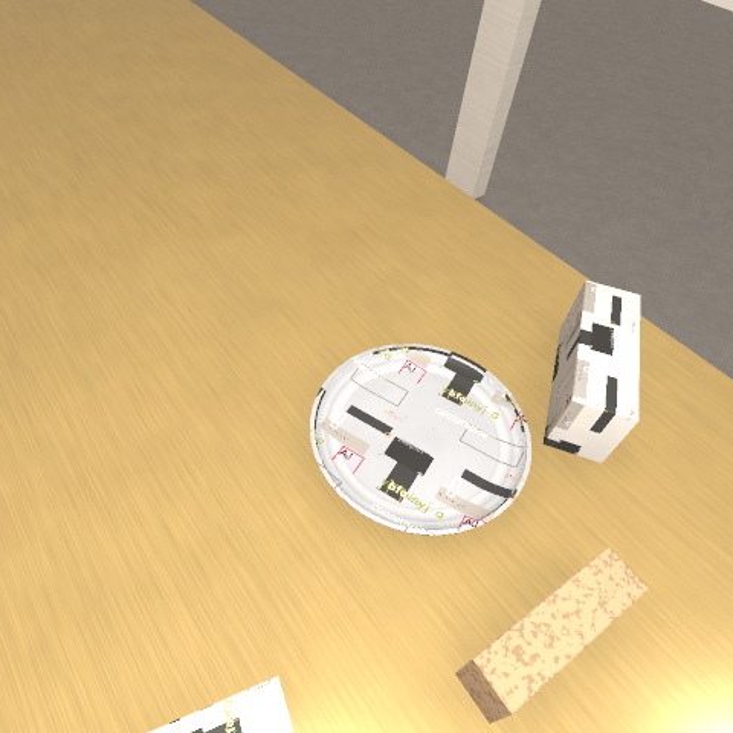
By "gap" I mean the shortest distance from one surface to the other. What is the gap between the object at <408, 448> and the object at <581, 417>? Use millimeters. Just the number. 14
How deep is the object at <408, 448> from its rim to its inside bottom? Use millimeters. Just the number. 9
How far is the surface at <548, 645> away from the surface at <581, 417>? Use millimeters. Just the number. 158
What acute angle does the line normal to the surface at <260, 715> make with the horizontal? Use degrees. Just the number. 90
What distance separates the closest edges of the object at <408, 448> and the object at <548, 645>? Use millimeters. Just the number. 56
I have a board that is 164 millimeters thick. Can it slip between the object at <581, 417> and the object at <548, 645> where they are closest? nope
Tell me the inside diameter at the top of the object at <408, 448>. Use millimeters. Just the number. 161
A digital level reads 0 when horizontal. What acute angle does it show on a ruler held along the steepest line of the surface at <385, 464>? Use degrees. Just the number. 0
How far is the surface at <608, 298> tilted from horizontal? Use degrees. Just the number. 0
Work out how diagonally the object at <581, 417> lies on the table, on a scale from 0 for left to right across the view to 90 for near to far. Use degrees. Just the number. 71
